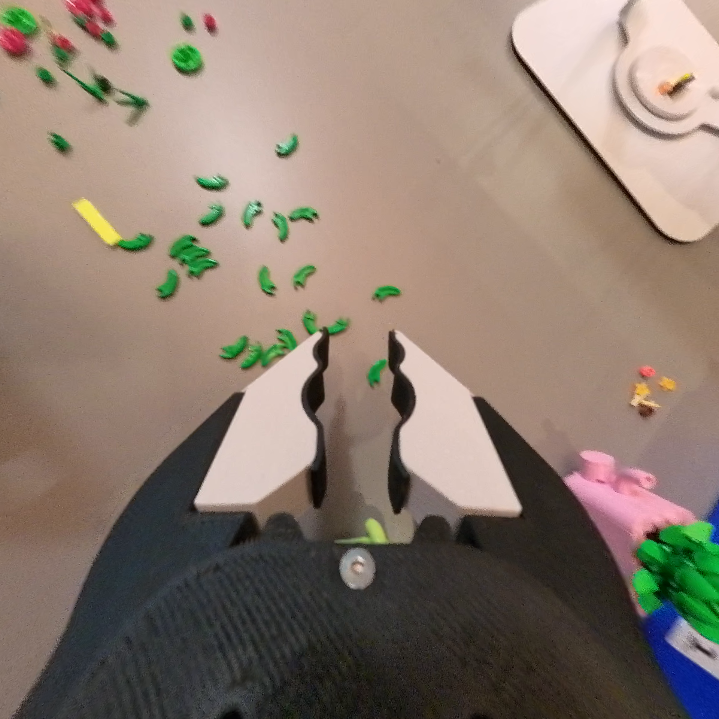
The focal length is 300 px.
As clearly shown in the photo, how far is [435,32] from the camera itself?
23.1 cm

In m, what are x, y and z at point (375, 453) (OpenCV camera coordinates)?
(0.010, 0.059, 0.189)

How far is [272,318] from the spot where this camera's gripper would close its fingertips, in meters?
0.07

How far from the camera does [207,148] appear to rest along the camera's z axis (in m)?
0.20

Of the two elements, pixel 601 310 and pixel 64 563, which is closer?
pixel 64 563

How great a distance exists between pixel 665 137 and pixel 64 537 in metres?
0.49

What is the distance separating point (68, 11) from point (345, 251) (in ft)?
0.78

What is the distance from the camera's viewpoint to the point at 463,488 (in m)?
0.07

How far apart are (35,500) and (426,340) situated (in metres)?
0.24

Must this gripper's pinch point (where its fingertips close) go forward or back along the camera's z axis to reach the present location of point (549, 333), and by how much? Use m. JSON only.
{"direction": "forward", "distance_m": 0.060}

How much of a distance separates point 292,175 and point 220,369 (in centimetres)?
13.8

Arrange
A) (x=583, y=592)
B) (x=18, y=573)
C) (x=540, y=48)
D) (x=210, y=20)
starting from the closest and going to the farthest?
(x=583, y=592), (x=18, y=573), (x=210, y=20), (x=540, y=48)

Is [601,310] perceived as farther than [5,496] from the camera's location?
Yes

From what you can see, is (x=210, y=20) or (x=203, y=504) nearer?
(x=203, y=504)

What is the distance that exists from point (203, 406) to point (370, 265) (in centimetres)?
13.7

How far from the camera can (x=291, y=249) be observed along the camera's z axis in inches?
7.77

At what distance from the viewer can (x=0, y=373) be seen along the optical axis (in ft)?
0.55

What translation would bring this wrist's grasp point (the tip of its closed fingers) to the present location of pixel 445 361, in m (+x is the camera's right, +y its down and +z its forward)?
(0.057, 0.016, 0.049)

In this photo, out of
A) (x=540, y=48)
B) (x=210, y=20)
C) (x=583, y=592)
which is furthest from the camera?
(x=540, y=48)

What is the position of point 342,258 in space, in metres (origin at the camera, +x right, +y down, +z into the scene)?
(-0.011, -0.067, 0.201)

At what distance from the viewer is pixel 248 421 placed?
8.3 centimetres

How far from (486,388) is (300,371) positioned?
0.15 m

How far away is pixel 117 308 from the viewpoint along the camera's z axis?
180mm

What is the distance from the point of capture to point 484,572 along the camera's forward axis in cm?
4.9

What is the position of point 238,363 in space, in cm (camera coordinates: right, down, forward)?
(-7.4, 0.2, 18.5)

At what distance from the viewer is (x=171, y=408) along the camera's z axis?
0.580 feet

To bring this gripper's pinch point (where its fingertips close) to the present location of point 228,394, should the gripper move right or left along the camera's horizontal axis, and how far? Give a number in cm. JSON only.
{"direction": "left", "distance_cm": 7.9}
